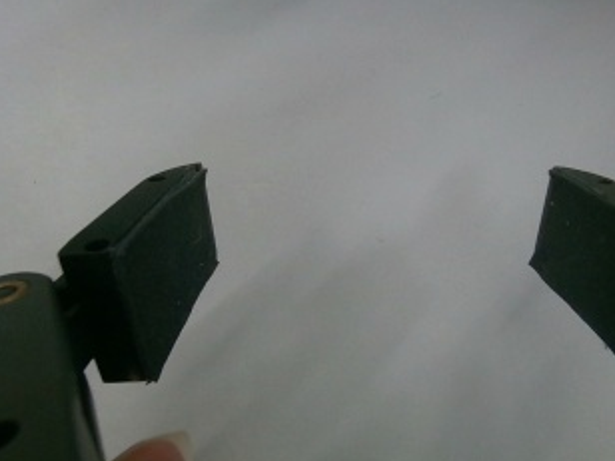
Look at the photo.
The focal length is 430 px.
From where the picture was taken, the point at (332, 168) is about 0.144 meters away.
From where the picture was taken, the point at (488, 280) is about 0.128 meters away.
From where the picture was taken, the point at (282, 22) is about 0.169 meters away.
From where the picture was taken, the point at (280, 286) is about 0.129 meters away.
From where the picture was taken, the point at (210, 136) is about 0.150 meters away.
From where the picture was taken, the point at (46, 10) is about 0.173 meters away.
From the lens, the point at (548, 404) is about 0.114 meters away.
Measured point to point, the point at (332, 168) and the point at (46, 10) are 0.127 meters apart.
